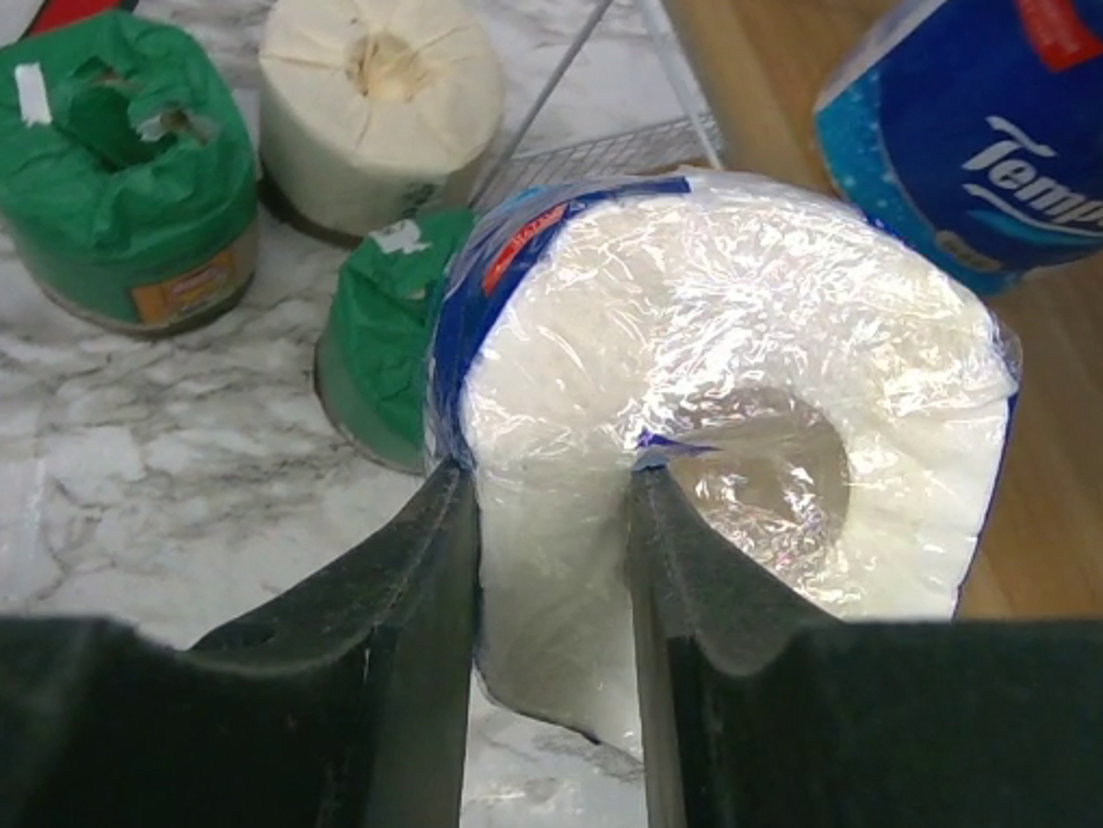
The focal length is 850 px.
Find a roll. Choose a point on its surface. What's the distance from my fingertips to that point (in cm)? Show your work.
Where the fingertips would meet: pixel (560, 475), depth ≈ 14.9 cm
Roll: pixel (380, 66), depth ≈ 41.9 cm
Forward = object depth - fingertip depth = 41.9 - 14.9 = 27.0 cm
Right of the fingertips ≈ -10.0 cm
Down from the fingertips ≈ -16.6 cm
Distance = sqrt(forward^2 + right^2 + down^2) = sqrt(27.0^2 + (-10.0)^2 + (-16.6)^2) = 33.2 cm
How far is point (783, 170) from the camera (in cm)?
29.6
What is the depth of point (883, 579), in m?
0.15
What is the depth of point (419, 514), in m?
0.11
